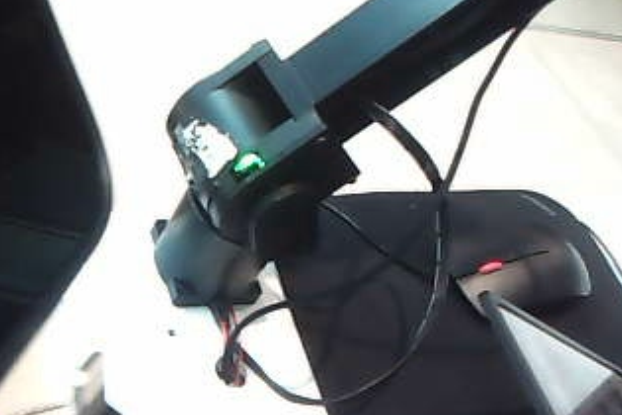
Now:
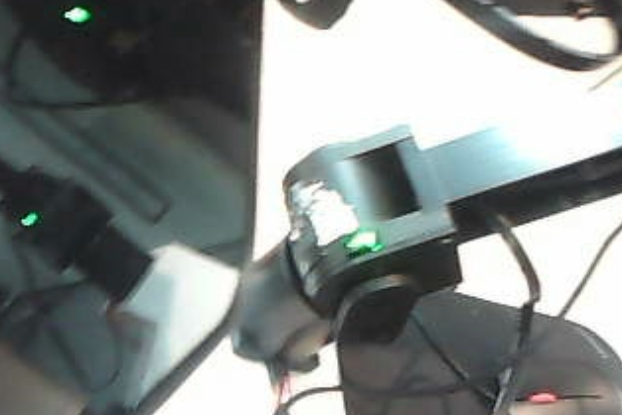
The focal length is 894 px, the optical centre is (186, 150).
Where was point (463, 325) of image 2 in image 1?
[399, 220]
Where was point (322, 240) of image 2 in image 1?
[212, 171]
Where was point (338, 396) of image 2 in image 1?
[286, 317]
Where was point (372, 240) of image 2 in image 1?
[255, 158]
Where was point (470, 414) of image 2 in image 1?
[422, 300]
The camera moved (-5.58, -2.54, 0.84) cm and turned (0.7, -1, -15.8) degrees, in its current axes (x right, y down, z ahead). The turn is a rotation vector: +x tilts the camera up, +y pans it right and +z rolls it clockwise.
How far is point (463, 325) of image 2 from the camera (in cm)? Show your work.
Match in image 1: (399, 220)
Lens distortion: small
Corrected for the turn = (399, 220) rotated by (-0.7, 1, 15.8) degrees = (387, 289)
Disparity in x = 387 - 463 = -76 px
Pixels from centre = 387 - 186 = 201 px
Depth = (focal length × move right - pixels from centre × move ahead) / disparity = (894 × (-5.58) - 201 × 0.84) / (-76) = (-4988.52 - 168.84) / (-76) = -5157.36 / (-76) = 67.9 cm
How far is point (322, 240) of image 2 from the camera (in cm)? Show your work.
Match in image 1: (212, 171)
Lens distortion: small
Corrected for the turn = (212, 171) rotated by (-0.7, 1, 15.8) degrees = (219, 190)
Disparity in x = 219 - 322 = -103 px
Pixels from centre = 219 - 186 = 33 px
Depth = (focal length × move right - pixels from centre × move ahead) / disparity = (894 × (-5.58) - 33 × 0.84) / (-103) = (-4988.52 - 27.72) / (-103) = -5016.24 / (-103) = 48.7 cm
